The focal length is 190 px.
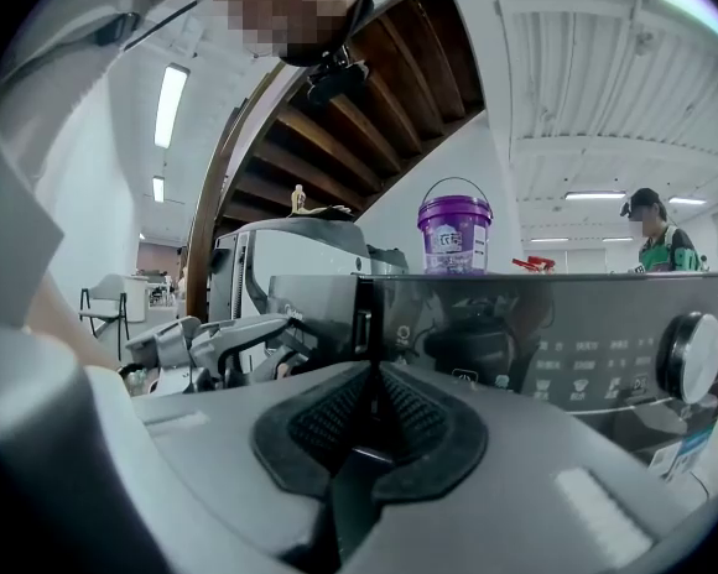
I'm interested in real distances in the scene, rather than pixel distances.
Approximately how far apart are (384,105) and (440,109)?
2.136 ft

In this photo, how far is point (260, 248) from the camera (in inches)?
22.59

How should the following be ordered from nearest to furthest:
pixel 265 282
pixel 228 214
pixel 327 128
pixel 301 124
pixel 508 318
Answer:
1. pixel 508 318
2. pixel 265 282
3. pixel 301 124
4. pixel 327 128
5. pixel 228 214

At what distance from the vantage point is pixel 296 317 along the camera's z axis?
0.700ft

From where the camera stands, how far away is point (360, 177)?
58.13 inches

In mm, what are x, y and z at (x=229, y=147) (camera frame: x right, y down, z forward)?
(-1069, -1087, 1112)

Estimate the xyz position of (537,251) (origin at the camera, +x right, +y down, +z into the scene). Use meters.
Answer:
(5.375, -0.967, 4.146)

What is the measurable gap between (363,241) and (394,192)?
3.917 ft

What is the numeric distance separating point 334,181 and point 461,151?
1.201 m

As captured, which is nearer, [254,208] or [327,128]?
[327,128]

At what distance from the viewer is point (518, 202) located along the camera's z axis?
2.780m

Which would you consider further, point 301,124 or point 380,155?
point 380,155

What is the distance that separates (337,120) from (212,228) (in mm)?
1195

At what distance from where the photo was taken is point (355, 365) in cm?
10.6

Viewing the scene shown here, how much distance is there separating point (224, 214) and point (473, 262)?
1.628 meters

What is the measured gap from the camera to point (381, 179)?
1.711 meters

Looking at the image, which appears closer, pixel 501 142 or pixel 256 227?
pixel 256 227

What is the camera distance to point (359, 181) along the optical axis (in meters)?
1.546

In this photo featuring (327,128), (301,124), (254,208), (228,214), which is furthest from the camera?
(254,208)

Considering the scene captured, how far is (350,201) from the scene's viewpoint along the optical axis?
1702mm

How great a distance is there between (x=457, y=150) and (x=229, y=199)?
6.430ft

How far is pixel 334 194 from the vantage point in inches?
60.12

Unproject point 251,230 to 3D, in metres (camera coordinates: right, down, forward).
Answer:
(-0.383, -0.193, 0.601)
